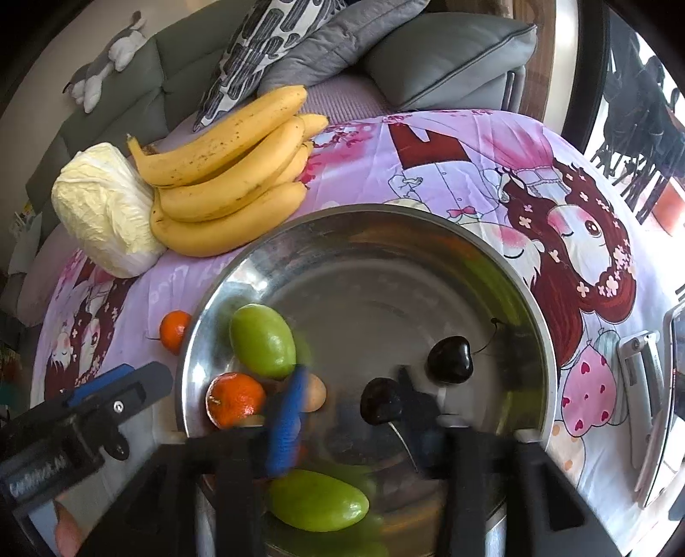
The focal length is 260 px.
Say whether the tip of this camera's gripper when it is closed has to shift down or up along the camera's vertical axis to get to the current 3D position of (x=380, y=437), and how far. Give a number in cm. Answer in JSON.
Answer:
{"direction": "down", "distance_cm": 4.5}

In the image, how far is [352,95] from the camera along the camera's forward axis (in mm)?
364

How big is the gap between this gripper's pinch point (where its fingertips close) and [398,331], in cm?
5.5

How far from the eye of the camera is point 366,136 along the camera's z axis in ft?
0.941

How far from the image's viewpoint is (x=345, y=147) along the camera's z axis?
11.07 inches

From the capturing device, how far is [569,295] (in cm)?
14.8

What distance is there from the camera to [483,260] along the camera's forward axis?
5.86 inches

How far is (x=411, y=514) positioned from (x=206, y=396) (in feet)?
0.509

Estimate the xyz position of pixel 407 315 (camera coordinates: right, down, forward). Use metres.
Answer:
(0.041, 0.009, 0.174)

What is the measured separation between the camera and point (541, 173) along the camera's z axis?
206 millimetres

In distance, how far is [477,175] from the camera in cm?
22.1

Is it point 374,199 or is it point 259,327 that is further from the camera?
point 374,199

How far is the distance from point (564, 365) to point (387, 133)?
315 mm

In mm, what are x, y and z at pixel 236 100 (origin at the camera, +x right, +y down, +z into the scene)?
(-230, -417, 389)

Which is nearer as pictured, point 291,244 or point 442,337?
point 442,337

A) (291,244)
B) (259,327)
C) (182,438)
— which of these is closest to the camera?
(182,438)

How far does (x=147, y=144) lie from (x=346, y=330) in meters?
1.198

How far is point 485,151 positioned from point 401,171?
11.3cm

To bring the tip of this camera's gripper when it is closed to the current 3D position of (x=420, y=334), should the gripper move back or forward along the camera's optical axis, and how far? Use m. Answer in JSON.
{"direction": "forward", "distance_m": 0.037}

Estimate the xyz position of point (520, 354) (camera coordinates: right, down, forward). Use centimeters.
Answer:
(10.3, 3.1, 12.9)

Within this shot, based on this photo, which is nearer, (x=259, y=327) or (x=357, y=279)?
(x=259, y=327)

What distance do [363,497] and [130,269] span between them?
12.46 inches

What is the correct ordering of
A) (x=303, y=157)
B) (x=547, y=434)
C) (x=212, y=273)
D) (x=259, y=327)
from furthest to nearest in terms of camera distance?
(x=303, y=157) > (x=212, y=273) > (x=259, y=327) > (x=547, y=434)

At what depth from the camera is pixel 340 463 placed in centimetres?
13.9

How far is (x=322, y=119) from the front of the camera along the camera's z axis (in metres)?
0.238

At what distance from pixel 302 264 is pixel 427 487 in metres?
0.177

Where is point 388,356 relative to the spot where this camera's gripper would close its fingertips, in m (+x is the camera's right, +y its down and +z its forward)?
(0.025, -0.002, 0.035)
